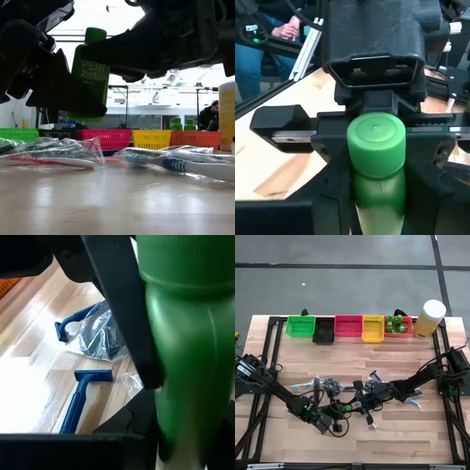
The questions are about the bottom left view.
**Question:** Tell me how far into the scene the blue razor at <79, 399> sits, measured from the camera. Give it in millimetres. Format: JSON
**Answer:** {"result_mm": 201}

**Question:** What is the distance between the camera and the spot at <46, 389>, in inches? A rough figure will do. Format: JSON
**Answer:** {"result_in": 10}

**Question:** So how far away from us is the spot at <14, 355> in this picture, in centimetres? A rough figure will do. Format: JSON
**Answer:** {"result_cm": 32}

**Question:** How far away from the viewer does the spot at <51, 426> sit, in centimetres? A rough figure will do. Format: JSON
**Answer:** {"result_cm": 21}

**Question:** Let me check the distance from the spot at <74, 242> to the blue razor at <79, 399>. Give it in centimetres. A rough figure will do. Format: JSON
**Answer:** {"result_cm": 14}

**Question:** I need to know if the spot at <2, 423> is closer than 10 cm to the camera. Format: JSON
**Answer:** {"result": false}

